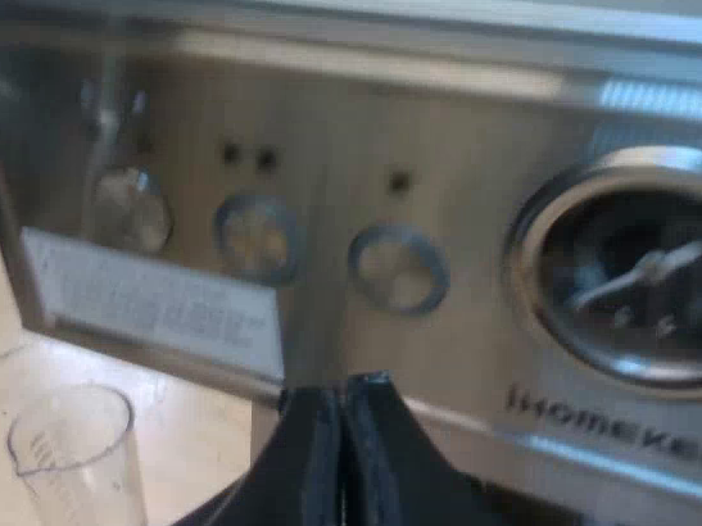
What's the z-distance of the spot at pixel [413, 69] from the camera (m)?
0.128
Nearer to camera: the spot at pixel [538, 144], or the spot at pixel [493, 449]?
spot at pixel [538, 144]
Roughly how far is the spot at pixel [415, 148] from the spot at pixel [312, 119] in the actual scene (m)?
0.020
